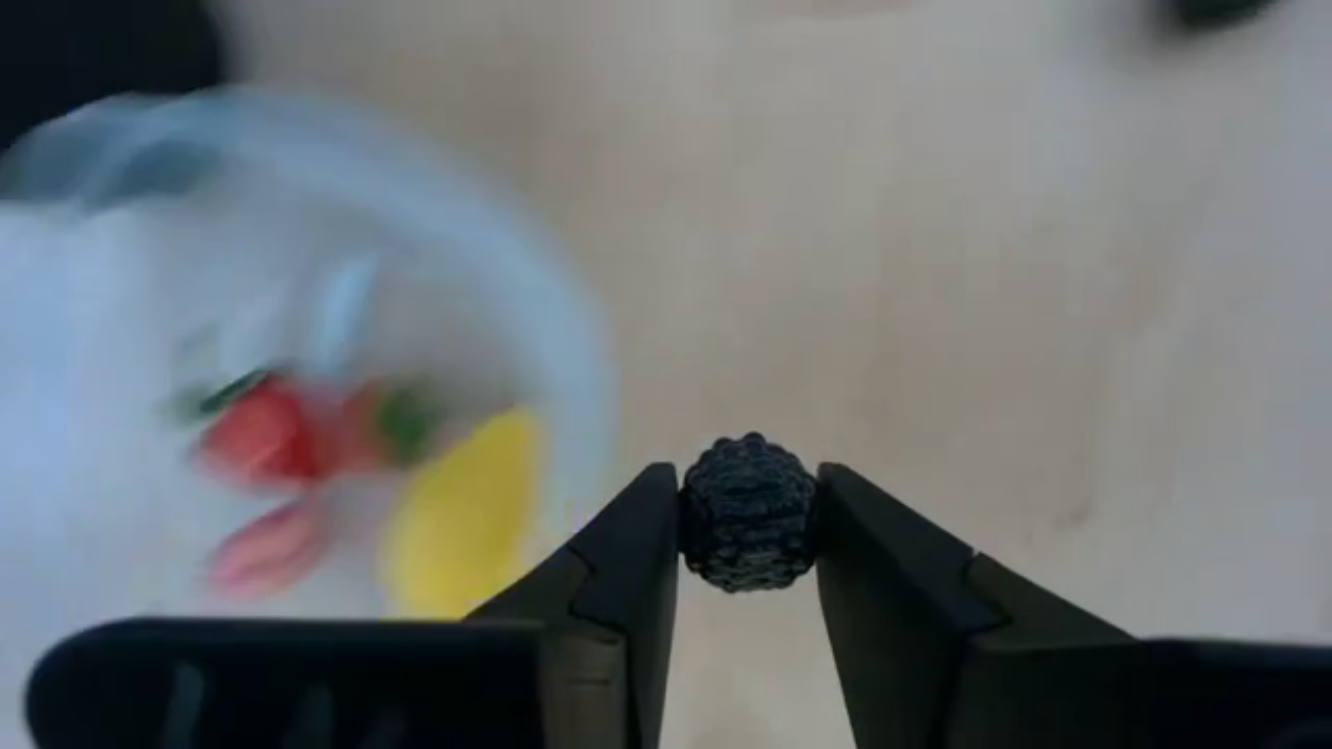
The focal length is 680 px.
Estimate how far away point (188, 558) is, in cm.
24.1
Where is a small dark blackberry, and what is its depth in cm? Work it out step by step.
Location: (746, 496)
Edge pixels: (748, 435), (748, 589)
Span in pixels = 589 − 435 = 154 px
True span ≈ 2.2 cm
Distance = focal length × true span / span in pixels = 680 × 2.2 / 154 = 9.7 cm
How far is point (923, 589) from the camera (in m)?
0.066
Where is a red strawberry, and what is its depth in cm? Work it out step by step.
Location: (261, 440)
Edge pixels: (232, 402), (311, 482)
Span in pixels = √((311 − 232)² + (482 − 402)²) = 112 px
True span ≈ 3.2 cm
Distance = focal length × true span / span in pixels = 680 × 3.2 / 112 = 19.4 cm
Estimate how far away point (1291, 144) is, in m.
0.137
